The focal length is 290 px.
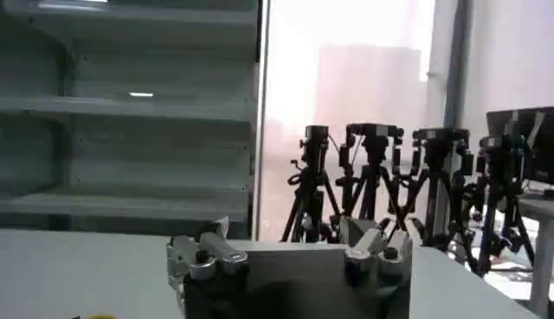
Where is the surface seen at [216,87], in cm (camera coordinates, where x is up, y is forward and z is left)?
(37.6, 138.6, 30.8)

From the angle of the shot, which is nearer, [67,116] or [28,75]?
[28,75]

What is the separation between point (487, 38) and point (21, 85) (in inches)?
88.76

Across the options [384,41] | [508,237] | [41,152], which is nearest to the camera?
[508,237]

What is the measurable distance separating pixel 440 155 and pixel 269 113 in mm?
832

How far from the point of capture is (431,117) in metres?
1.635

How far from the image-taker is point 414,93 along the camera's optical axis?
63.62 inches

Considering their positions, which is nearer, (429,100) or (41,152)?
(41,152)

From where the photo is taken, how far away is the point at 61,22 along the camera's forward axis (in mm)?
1087

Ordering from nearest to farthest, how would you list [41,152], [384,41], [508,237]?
1. [508,237]
2. [41,152]
3. [384,41]

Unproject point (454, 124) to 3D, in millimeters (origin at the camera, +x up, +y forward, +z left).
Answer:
(230, 1611, -982)

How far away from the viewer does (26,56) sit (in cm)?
113.2

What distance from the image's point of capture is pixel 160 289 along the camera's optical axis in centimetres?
39.0

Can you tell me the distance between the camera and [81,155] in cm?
135.4

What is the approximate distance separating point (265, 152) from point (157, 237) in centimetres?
95.2

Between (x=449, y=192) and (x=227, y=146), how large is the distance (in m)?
1.006

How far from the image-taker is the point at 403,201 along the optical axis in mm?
1379

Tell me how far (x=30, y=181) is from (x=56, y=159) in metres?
0.165

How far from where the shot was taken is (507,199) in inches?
44.64

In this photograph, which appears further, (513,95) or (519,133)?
(513,95)

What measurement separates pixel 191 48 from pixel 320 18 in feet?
2.317

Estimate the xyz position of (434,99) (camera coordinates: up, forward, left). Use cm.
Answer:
(37.5, 162.6, -87.6)

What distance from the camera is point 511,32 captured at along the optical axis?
5.183 ft
